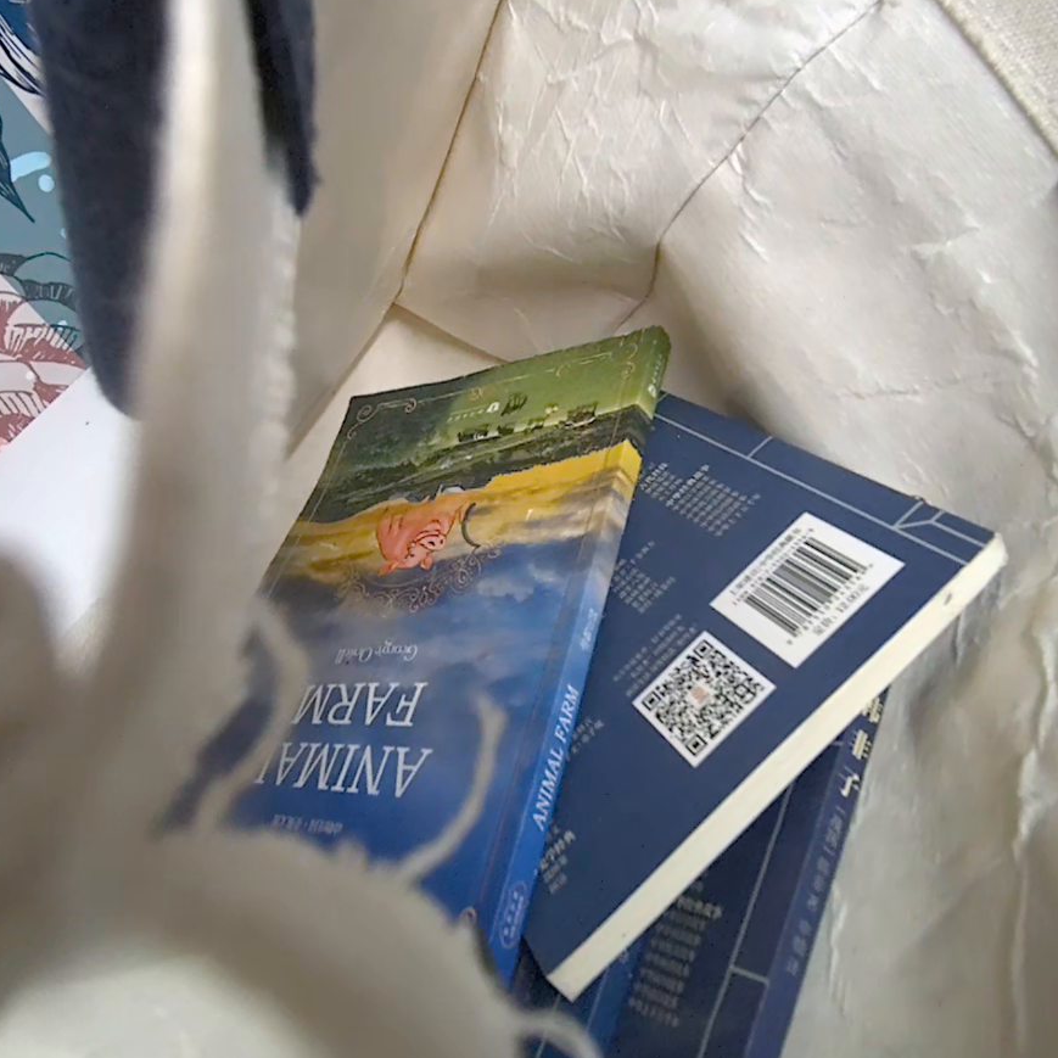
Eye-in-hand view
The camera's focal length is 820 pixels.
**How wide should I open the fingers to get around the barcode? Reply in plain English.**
Maybe 3.4 centimetres.

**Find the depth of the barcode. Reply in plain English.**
That's 19.8 centimetres.

